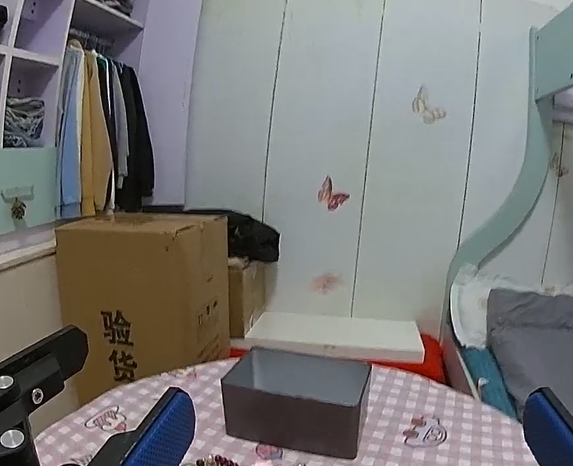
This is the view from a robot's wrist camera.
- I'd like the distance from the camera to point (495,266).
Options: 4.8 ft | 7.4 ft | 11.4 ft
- 4.8 ft
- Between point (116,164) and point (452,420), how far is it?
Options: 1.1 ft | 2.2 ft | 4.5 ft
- 4.5 ft
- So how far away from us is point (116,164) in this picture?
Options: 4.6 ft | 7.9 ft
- 4.6 ft
